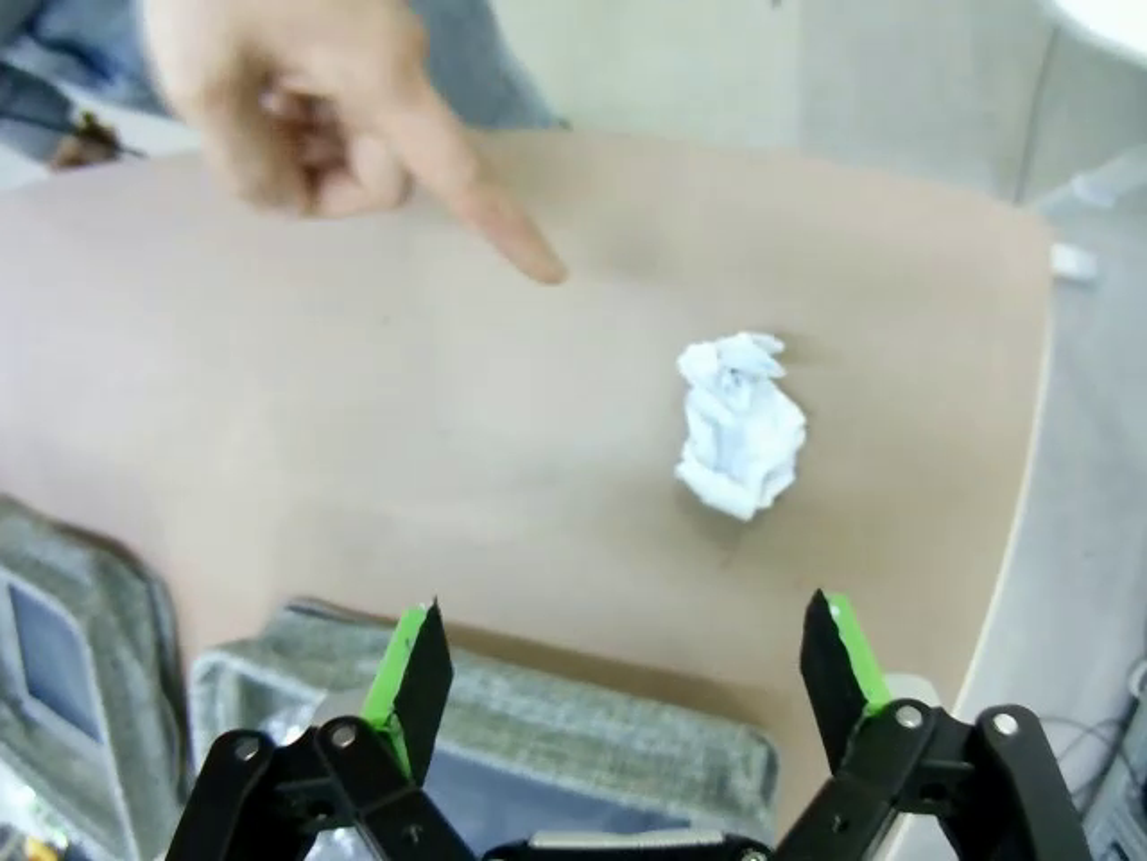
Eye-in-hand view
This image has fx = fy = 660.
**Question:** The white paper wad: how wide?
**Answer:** Approx. 1.9 inches

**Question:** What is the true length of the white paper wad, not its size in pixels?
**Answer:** Approx. 3.0 inches

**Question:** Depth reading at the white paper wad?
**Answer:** Approx. 10.1 inches

